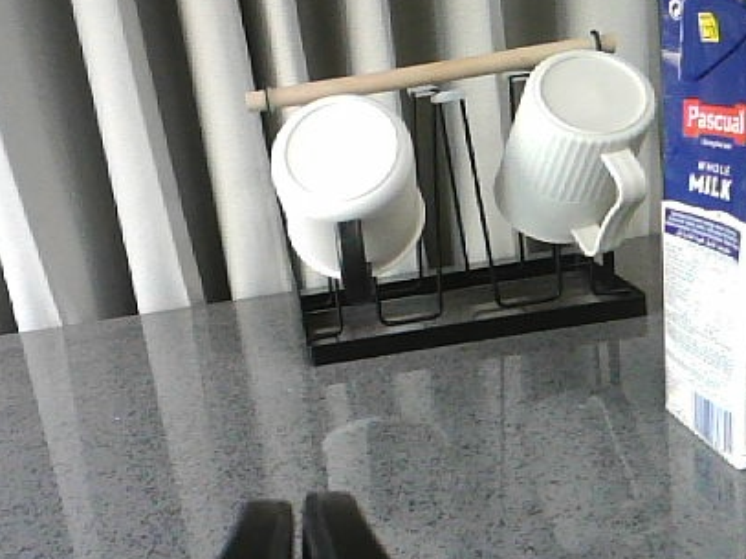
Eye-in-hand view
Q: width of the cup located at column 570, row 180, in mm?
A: Approximately 83 millimetres.
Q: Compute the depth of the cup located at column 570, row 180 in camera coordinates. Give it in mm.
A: Approximately 536 millimetres.
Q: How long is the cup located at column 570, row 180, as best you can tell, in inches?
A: Approximately 4.6 inches.
